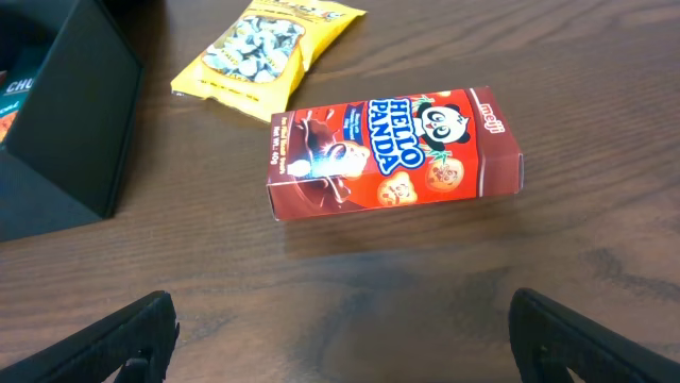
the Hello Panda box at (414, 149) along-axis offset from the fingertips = 11 cm
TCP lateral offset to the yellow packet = left: 7 cm
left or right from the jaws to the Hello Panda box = right
